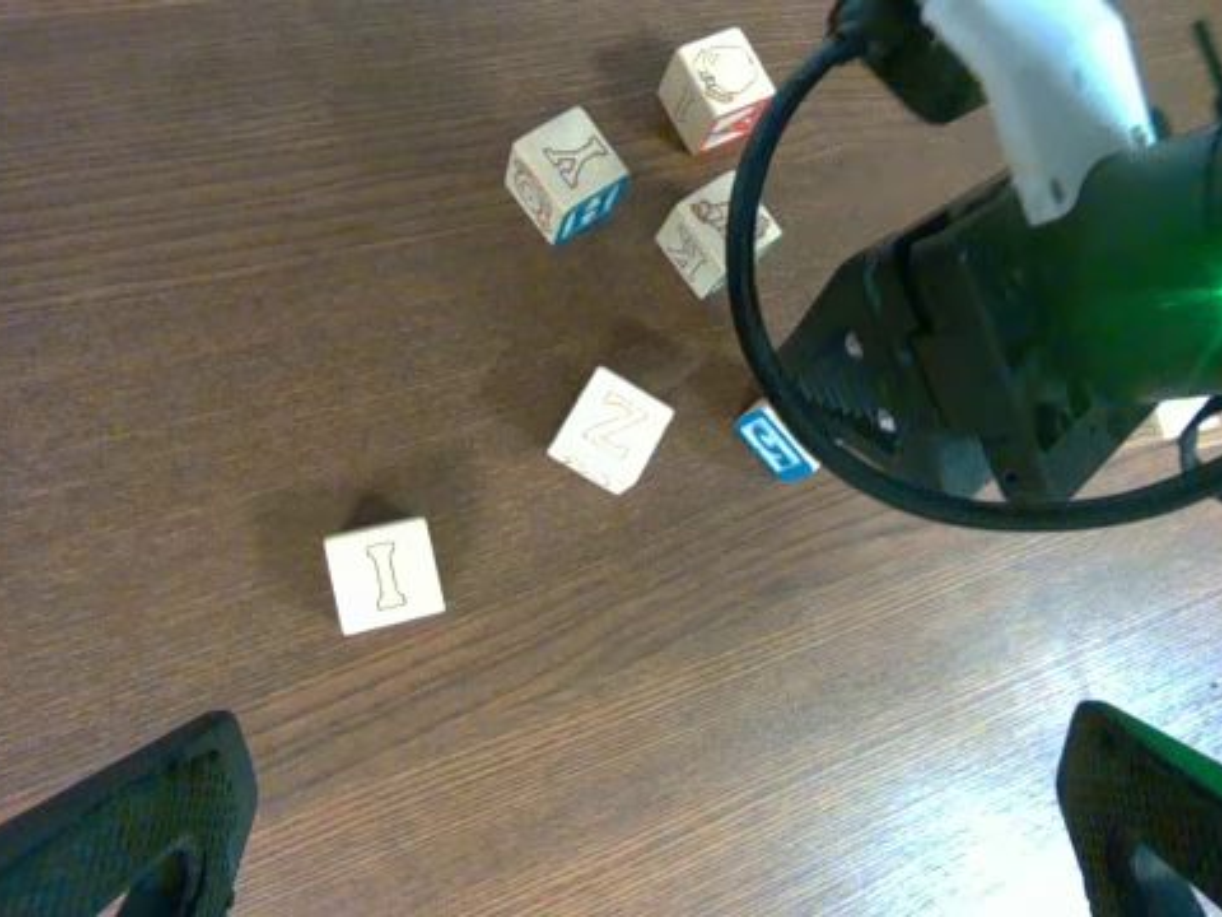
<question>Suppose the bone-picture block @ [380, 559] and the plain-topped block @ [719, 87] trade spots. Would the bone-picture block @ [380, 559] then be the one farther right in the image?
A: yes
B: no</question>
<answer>A</answer>
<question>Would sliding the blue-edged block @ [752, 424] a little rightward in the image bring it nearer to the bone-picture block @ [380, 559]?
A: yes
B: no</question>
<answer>B</answer>
